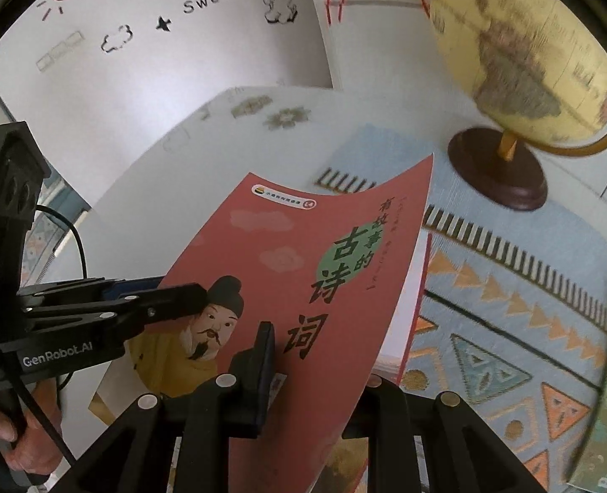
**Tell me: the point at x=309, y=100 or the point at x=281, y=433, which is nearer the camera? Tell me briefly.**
the point at x=281, y=433

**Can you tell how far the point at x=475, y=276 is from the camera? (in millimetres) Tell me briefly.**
Its depth is about 178 mm.

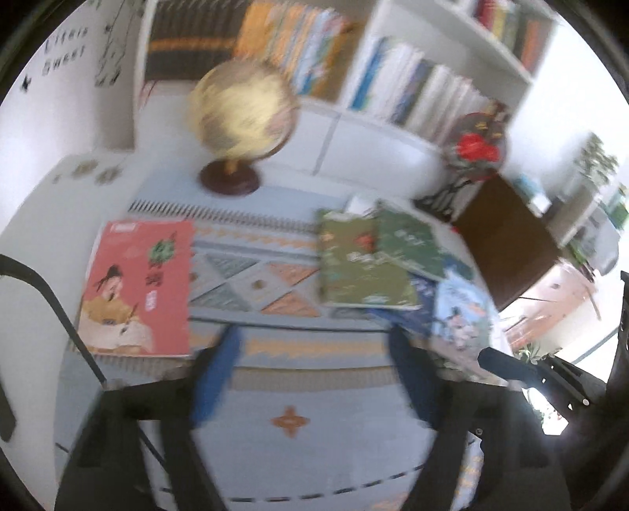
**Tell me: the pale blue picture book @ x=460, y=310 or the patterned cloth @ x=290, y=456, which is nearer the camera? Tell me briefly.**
the patterned cloth

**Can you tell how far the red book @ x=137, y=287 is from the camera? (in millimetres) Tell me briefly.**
Its depth is about 261 mm.

